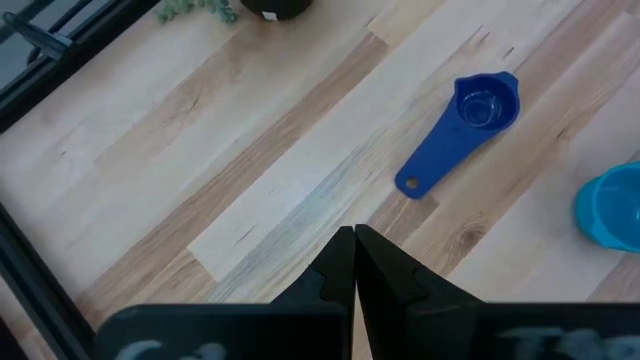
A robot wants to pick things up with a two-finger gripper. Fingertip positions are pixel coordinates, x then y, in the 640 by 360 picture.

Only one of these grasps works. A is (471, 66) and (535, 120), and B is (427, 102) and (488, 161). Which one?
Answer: B

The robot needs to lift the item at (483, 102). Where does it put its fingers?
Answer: [[425, 116], [495, 155]]

